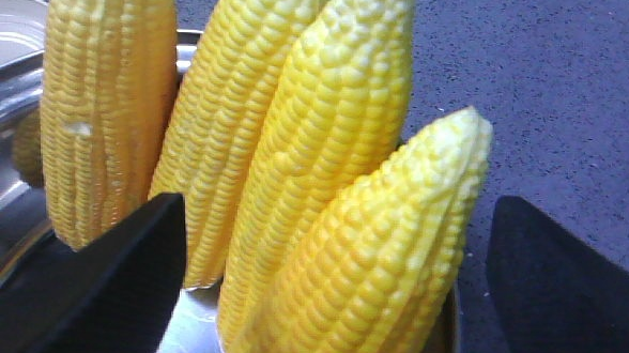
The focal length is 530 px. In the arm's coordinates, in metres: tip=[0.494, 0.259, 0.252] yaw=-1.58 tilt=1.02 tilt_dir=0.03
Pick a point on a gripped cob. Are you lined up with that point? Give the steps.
Gripped cob: at (110, 29)
Where the gripper would land, going straight down: (341, 232)
Error right in the image ~ -0.075 m
Error up in the image ~ 0.074 m
Image right, in the arm's axes = (cos(yaw), sin(yaw)) = (cos(-1.58), sin(-1.58)) = (-0.009, -1.000)
Image up, in the arm's axes = (-sin(yaw), cos(yaw)) = (1.000, -0.009)
Move = error right * image right + error up * image up = -0.075 * (-0.009, -1.000) + 0.074 * (1.000, -0.009) = (0.075, 0.074) m
Goal = tip + move = (0.494, 0.259) + (0.075, 0.074) = (0.569, 0.333) m
Distance to move = sqrt(0.075**2 + 0.074**2) = 0.105 m
Lined up (within 0.02 m)? 0.105 >= 0.02, so no
